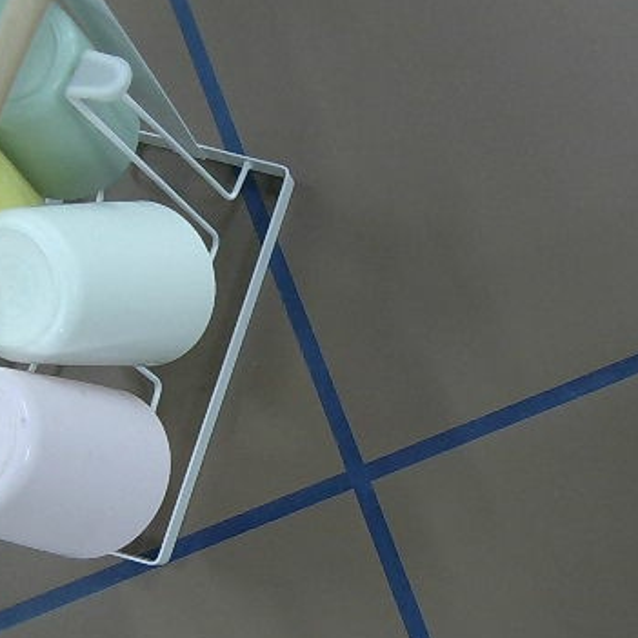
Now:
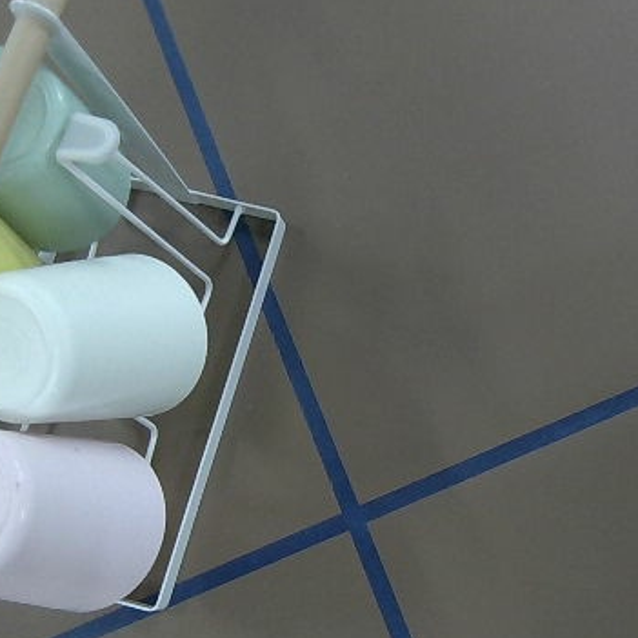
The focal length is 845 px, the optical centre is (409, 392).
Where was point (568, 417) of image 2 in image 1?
[575, 379]
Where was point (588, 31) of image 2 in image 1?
out of view
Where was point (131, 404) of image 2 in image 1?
[138, 348]
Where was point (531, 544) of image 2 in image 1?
[536, 505]
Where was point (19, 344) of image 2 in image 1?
[25, 280]
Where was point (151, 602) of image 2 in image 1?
[153, 556]
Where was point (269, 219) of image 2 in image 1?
[278, 175]
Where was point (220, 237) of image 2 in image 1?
[228, 191]
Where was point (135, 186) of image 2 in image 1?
[144, 139]
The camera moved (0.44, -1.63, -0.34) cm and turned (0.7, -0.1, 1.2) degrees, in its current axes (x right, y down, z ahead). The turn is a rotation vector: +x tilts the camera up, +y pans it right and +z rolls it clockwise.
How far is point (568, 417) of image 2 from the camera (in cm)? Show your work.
Same point in image 1: (575, 379)
Lens distortion: small
With the camera's turn undone = (575, 379) rotated by (-0.7, 0.1, -1.2) degrees = (576, 386)
Disparity in y = 386 - 417 = -31 px
Pixels from centre = 386 - 392 = -6 px
Depth = (focal length * move down - pixels from centre * move ahead) / disparity = (845 * (-1.63) - (-6) * (-0.34)) / (-31) = (-1377.35 - 2.04) / (-31) = -1379.39 / (-31) = 44.5 cm
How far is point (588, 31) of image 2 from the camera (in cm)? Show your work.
Same point in image 1: out of view, so can't triangulate
Estimated depth: about 49.7 cm
